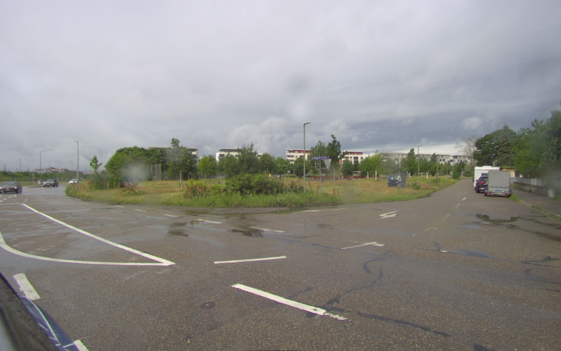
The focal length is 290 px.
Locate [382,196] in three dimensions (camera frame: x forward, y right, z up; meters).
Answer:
(25.77, 9.43, -1.88)

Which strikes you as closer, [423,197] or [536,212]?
[536,212]

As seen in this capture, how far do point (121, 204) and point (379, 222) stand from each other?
670 inches

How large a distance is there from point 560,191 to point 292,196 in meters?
16.8

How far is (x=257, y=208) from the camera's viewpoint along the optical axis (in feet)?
57.1

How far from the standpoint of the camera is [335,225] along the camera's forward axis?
395 inches

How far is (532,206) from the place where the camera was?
15516mm

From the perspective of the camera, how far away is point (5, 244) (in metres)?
7.39

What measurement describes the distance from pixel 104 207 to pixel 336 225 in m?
15.4

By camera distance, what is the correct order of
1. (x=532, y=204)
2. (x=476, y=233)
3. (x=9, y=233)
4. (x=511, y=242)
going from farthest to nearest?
(x=532, y=204) → (x=9, y=233) → (x=476, y=233) → (x=511, y=242)

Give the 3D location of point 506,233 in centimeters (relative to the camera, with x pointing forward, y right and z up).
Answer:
(825, 652, -161)

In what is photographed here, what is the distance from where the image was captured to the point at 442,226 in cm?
929

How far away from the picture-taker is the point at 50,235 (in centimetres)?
856

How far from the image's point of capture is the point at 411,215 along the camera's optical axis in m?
12.1

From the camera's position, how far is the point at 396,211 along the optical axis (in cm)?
1392

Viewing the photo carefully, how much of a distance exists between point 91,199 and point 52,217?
11.7m

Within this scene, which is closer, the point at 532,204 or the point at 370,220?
the point at 370,220

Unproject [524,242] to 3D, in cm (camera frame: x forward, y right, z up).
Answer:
(689, 585, -156)

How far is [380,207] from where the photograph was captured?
647 inches

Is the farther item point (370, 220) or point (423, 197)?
point (423, 197)

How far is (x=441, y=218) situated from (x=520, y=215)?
3515mm

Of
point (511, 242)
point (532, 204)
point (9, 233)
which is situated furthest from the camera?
point (532, 204)

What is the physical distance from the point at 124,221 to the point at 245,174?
32.6ft
